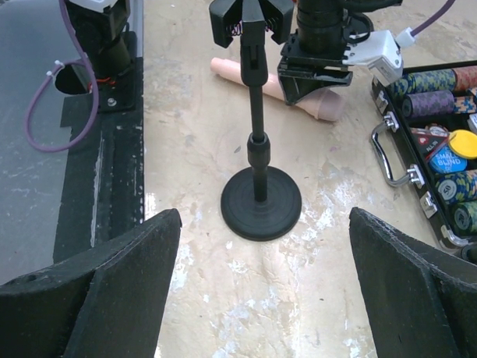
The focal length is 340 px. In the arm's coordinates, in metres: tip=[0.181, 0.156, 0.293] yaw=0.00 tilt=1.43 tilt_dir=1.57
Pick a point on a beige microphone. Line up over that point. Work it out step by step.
Beige microphone: pixel (323, 104)
Going straight down, the gripper lands at: (265, 344)
Gap right in the picture ≈ 0.087 m
Gap up in the picture ≈ 0.322 m
Picture right, in the arm's axes = (cos(yaw), sin(yaw)) = (cos(0.00), sin(0.00)) = (1.000, 0.000)
Picture up, in the arm's axes = (-sin(yaw), cos(yaw)) = (0.000, 1.000)
Move = gap right × picture right + gap up × picture up = 0.087 × (1.000, 0.000) + 0.322 × (0.000, 1.000) = (0.087, 0.322) m
Target = tip + move = (0.181, 0.156) + (0.087, 0.322) = (0.268, 0.478) m
Distance to move = √(0.087² + 0.322²) = 0.334 m
Lined up before moving (within 0.02 m)? 0.334 ≥ 0.02, so no
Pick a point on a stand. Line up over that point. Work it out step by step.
Stand: pixel (261, 196)
Going straight down, the gripper lands at: (265, 344)
Gap right in the picture ≈ -0.005 m
Gap up in the picture ≈ 0.166 m
Picture right, in the arm's axes = (cos(yaw), sin(yaw)) = (cos(0.00), sin(0.00)) = (1.000, 0.000)
Picture up, in the arm's axes = (-sin(yaw), cos(yaw)) = (0.000, 1.000)
Move = gap right × picture right + gap up × picture up = -0.005 × (1.000, 0.000) + 0.166 × (0.000, 1.000) = (-0.005, 0.166) m
Target = tip + move = (0.181, 0.156) + (-0.005, 0.166) = (0.176, 0.322) m
Distance to move = √((-0.005)² + 0.166²) = 0.166 m
Lined up before moving (within 0.02 m)? 0.166 ≥ 0.02, so no
